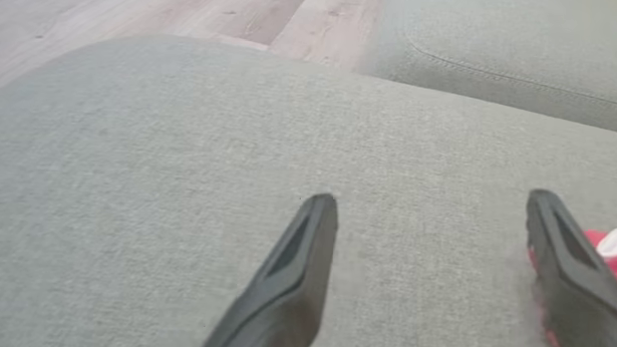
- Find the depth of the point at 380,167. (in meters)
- I'd say 0.293 m.
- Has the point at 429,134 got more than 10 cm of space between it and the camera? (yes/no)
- Yes
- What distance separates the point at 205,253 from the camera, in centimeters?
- Its depth is about 23.3 cm.
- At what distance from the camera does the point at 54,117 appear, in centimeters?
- Close to 31.6 cm.
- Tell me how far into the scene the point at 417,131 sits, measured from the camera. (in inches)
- It's about 13.2 in away.
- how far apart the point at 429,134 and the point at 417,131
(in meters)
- My estimate is 0.009 m.
